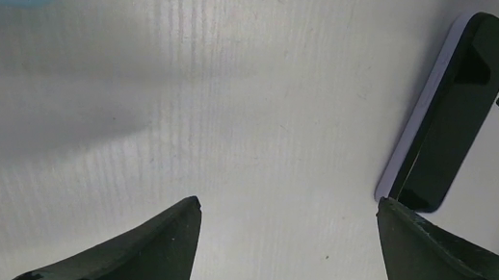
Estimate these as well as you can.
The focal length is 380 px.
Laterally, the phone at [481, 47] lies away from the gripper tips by 125 mm to the right.
